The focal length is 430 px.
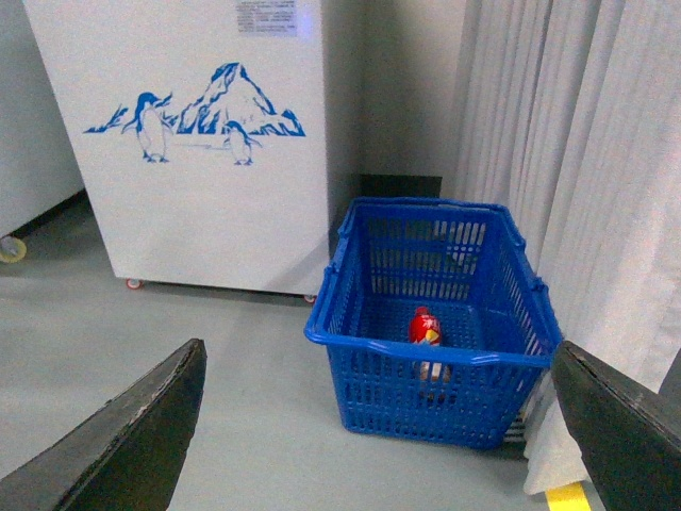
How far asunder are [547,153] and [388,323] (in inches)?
17.39

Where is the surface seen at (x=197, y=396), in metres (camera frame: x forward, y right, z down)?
(0.094, -0.032, 0.030)

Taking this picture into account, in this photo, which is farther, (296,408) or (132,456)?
(296,408)

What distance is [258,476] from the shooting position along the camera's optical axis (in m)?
0.652

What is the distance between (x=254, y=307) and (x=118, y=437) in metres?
0.878

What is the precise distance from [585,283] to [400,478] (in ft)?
1.279

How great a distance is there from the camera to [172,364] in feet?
0.284

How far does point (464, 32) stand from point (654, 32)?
728 mm

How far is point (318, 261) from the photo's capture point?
0.870 meters

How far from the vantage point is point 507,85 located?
79.5 centimetres

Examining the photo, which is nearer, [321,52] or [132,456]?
[132,456]

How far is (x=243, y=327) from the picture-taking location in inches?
34.60

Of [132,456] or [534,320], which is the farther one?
[534,320]

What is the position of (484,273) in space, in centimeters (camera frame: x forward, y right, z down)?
(87.1, 29.6, 2.6)

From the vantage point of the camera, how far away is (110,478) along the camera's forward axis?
0.066 meters

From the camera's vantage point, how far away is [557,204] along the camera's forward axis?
598mm

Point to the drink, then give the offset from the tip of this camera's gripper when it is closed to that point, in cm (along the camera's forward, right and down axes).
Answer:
[426,329], offset (70.8, 15.5, 10.9)

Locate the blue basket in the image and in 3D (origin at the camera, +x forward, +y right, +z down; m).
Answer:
(394, 399), at (0.634, 0.080, 0.209)

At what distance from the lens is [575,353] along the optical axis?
9.3 cm
